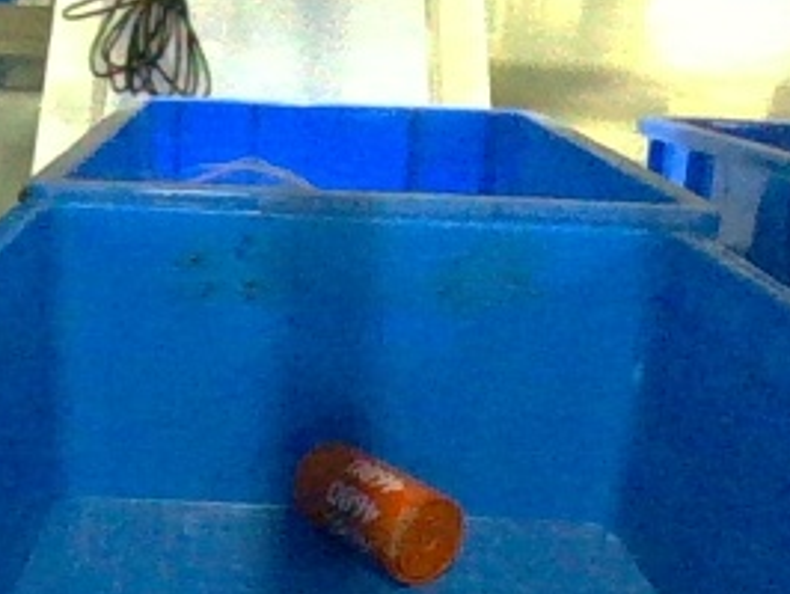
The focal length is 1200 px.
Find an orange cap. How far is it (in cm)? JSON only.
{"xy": [399, 521], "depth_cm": 53.6}
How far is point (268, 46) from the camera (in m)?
1.236
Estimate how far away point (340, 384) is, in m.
0.599
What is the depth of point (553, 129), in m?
0.905
